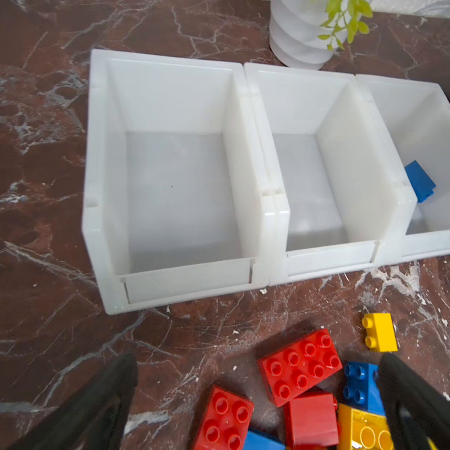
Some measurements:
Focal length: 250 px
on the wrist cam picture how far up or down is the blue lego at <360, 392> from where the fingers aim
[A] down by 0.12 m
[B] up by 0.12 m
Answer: A
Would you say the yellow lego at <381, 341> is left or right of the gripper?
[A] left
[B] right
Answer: B
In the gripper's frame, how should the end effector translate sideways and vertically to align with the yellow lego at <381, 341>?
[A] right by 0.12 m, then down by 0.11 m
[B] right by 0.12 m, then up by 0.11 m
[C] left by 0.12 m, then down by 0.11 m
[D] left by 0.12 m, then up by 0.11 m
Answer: A
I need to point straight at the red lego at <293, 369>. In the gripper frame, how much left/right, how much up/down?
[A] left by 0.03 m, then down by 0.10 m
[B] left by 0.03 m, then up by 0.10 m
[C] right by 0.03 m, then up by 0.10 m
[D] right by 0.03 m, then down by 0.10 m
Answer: D
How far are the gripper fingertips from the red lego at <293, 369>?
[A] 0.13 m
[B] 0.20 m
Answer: A
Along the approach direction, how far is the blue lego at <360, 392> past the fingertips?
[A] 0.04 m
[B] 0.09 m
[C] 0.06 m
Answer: C
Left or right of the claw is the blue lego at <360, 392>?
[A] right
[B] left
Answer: A
